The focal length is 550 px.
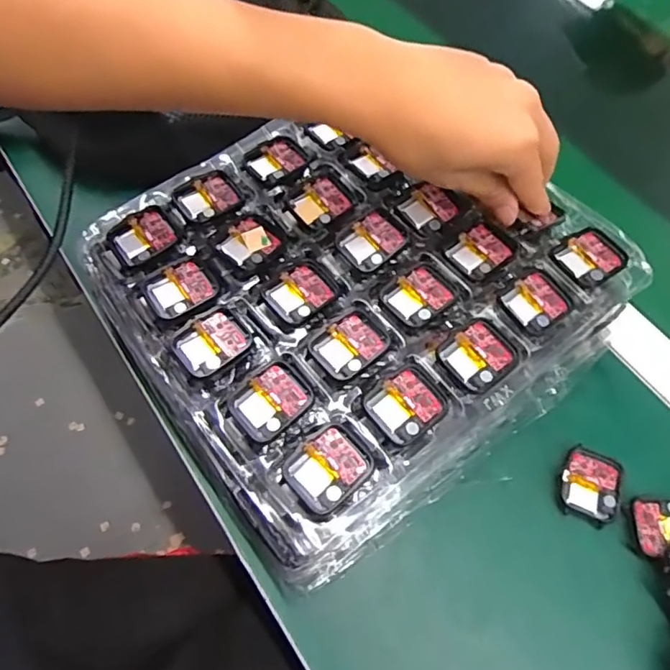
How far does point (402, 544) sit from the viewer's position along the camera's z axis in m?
0.354

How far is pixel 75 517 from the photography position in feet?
3.393

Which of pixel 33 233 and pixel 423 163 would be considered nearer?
pixel 423 163

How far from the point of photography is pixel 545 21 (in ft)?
3.443

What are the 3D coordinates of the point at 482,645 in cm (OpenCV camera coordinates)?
(8.7, 18.3, 32.4)

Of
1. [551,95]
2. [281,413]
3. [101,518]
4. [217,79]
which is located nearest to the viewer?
[217,79]

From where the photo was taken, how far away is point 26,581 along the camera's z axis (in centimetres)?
46.8

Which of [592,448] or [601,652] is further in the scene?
[592,448]

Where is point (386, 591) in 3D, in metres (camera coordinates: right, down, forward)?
(0.032, 0.161, 0.345)

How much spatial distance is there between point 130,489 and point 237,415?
2.817 ft

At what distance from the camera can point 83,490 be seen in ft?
3.484

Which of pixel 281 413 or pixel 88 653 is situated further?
pixel 88 653

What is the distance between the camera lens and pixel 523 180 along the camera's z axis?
329mm

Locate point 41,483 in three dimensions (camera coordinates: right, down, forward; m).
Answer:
(-0.570, 0.288, 1.068)

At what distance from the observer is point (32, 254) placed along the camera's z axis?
1281mm

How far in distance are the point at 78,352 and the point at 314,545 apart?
102.7 cm

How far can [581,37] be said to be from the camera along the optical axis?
3.471ft

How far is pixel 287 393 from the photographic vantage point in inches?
12.31

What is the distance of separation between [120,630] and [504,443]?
342mm

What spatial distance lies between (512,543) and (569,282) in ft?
0.561

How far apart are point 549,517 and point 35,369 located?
3.667 feet

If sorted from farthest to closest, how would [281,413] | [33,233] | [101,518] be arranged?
[33,233], [101,518], [281,413]

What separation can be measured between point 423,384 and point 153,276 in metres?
0.181
